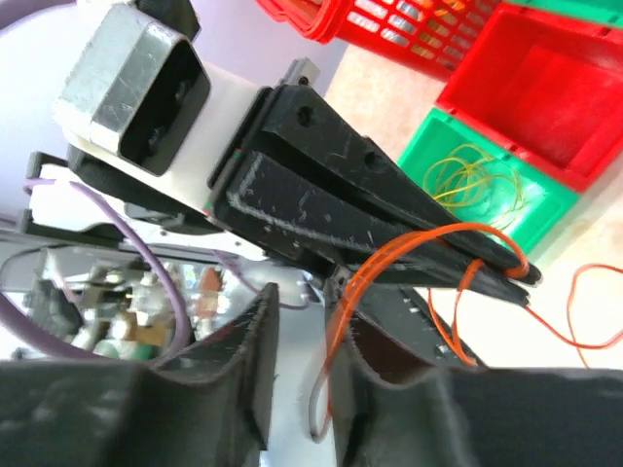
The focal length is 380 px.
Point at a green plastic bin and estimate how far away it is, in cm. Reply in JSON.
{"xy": [548, 199], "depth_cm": 36.5}
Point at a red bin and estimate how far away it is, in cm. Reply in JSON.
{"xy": [426, 36], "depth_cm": 45.5}
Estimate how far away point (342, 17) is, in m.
0.372
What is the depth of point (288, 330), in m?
0.748
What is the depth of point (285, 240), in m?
0.176
